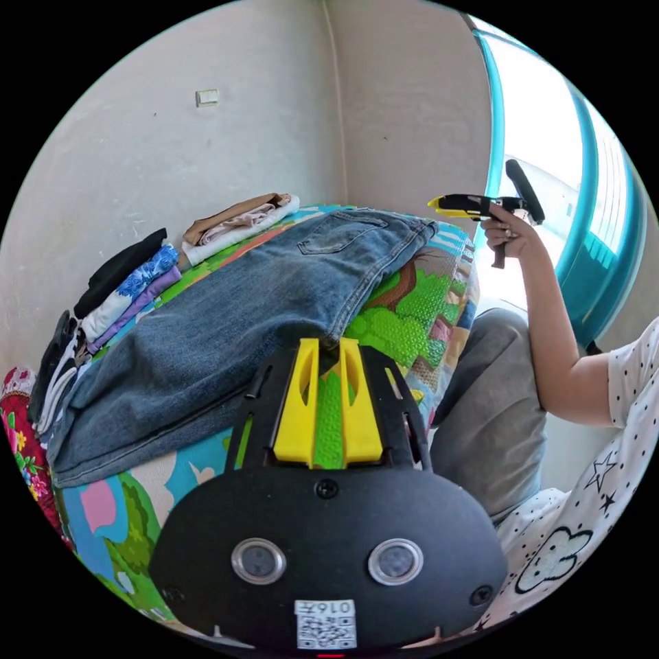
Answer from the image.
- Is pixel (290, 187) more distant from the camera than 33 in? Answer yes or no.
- yes
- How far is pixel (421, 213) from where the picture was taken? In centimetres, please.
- Depth: 125.9 cm.
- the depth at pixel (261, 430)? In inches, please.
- About 2.6 in from the camera.
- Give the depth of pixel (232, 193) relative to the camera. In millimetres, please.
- 849 mm, roughly.
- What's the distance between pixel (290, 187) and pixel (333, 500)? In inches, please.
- Estimated: 60.5 in.
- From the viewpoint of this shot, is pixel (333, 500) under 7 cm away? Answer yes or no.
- yes
